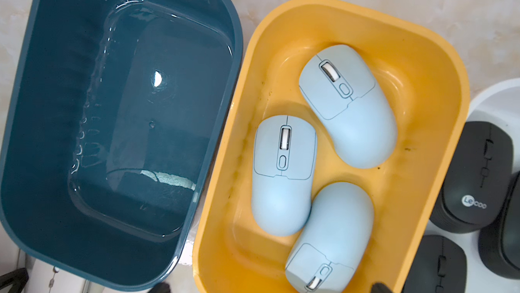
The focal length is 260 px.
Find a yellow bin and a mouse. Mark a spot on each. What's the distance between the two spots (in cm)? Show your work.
Yellow bin: at (413, 61), depth ≈ 21.0 cm
Mouse: at (338, 85), depth ≈ 21.5 cm
Offset across the image ≈ 6.2 cm
Depth offset = 21.5 - 21.0 = 0.5 cm
Total distance = sqrt(offset across the image^2 + depth offset^2) = sqrt(6.2^2 + 0.5^2) = 6.2 cm
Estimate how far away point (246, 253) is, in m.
0.269
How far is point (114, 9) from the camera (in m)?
0.234
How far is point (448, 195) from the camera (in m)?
0.226
